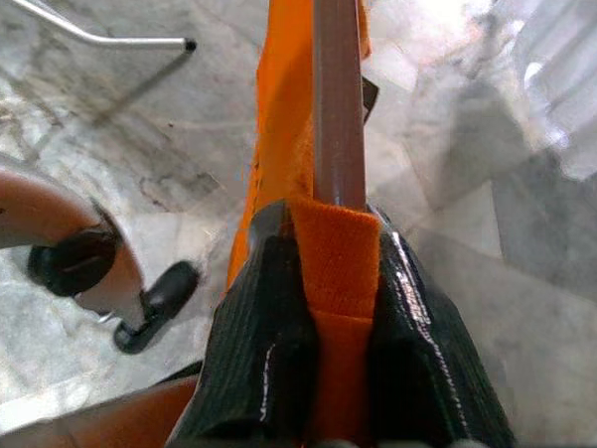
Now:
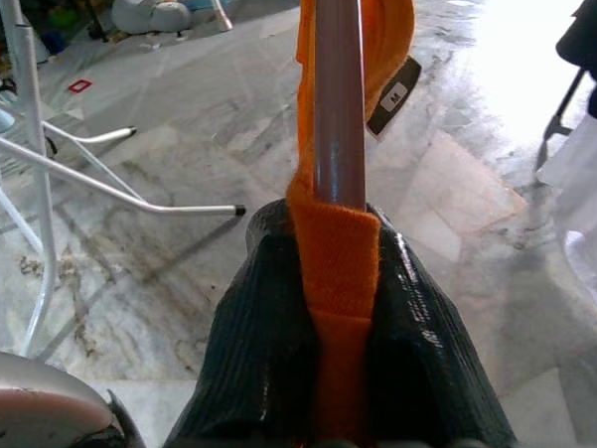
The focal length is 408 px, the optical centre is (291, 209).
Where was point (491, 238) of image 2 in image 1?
[446, 69]
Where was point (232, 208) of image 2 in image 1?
[181, 41]
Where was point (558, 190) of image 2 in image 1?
[517, 19]
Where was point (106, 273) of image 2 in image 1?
[50, 117]
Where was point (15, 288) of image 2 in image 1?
out of view
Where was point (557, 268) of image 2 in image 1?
[502, 95]
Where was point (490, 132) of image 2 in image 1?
out of view
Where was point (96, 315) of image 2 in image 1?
[49, 160]
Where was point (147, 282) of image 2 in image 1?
[98, 124]
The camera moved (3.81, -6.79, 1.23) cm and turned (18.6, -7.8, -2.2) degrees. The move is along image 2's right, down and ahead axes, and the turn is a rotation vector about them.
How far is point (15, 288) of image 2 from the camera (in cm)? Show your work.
In image 1: out of view, so can't triangulate
Depth: about 99.3 cm
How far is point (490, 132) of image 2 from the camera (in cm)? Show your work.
In image 1: out of view, so can't triangulate
Depth: about 113.3 cm
